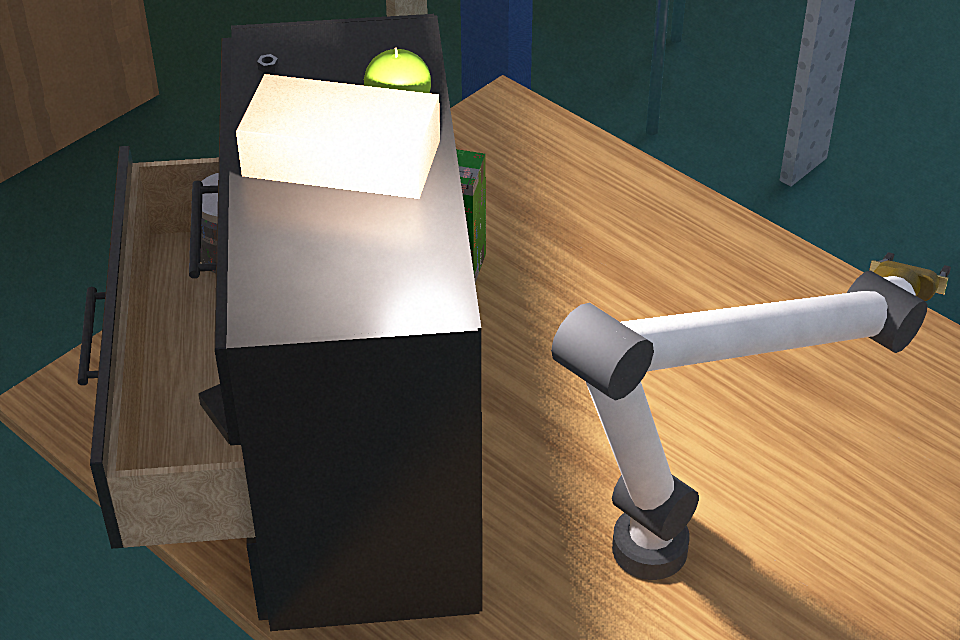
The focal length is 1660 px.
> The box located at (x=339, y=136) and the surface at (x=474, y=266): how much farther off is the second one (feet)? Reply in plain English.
By about 1.8 feet.
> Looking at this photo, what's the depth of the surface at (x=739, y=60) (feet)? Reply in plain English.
I'd say 13.3 feet.
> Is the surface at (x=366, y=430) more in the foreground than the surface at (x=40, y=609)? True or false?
true
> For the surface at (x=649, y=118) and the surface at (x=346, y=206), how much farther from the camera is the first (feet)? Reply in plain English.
My estimate is 7.2 feet.
